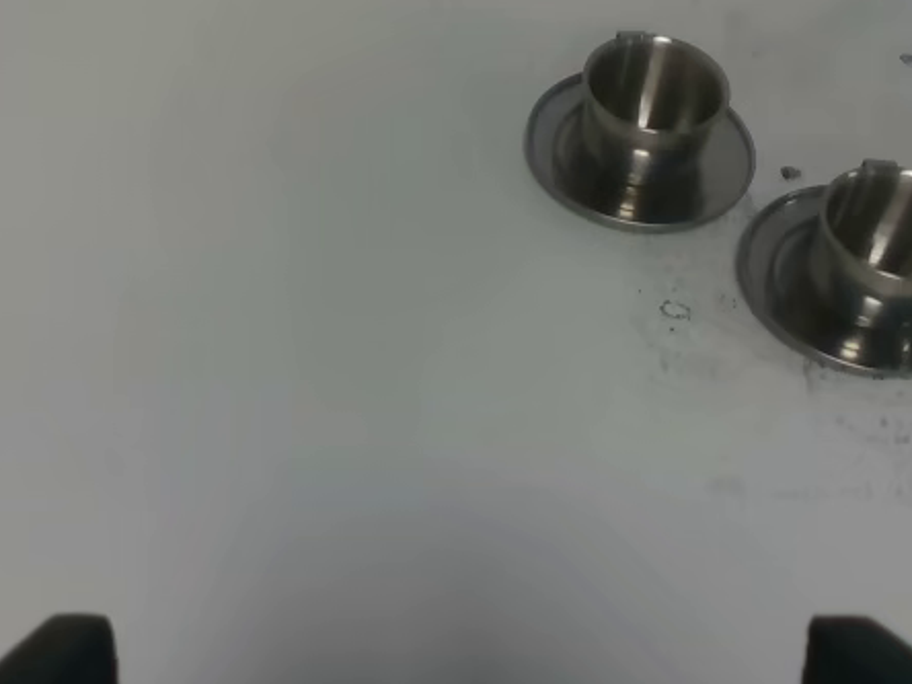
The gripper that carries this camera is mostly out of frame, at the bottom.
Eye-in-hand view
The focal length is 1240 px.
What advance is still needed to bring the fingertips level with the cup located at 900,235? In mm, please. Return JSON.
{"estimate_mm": 344}

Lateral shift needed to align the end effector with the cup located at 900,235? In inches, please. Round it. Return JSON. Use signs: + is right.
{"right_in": 7}

